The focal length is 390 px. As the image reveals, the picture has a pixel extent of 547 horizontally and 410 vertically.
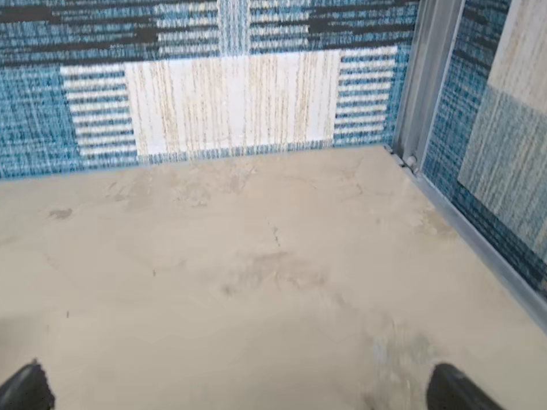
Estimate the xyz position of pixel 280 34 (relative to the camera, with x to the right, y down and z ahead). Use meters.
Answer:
(0.007, -0.184, 0.435)

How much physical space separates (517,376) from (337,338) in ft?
0.368

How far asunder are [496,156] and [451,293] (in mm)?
167

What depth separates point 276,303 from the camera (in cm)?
30.5

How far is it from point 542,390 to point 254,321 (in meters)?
0.183

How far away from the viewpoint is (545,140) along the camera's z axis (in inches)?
14.00

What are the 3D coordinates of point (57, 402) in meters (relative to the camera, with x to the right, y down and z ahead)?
(-0.134, 0.113, 0.238)

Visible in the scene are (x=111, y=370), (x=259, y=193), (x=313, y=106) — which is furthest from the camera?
(x=313, y=106)

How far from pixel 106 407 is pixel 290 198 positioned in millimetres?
239

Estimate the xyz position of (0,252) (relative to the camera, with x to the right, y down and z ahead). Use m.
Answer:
(-0.244, 0.040, 0.329)

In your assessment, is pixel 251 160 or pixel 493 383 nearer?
pixel 493 383

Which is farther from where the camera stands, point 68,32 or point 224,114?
point 224,114

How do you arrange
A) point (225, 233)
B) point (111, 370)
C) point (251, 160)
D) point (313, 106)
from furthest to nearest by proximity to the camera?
point (313, 106) → point (251, 160) → point (225, 233) → point (111, 370)

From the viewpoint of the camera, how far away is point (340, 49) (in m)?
0.459

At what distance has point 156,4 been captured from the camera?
388mm

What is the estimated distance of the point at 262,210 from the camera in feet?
1.281

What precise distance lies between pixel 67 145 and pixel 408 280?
399 millimetres

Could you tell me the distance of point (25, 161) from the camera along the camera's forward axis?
44.6 cm

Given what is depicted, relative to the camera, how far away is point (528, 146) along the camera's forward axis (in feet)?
1.224

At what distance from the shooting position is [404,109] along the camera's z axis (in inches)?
19.93

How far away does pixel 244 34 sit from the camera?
1.394ft

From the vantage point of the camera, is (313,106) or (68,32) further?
(313,106)

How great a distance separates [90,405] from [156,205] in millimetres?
190
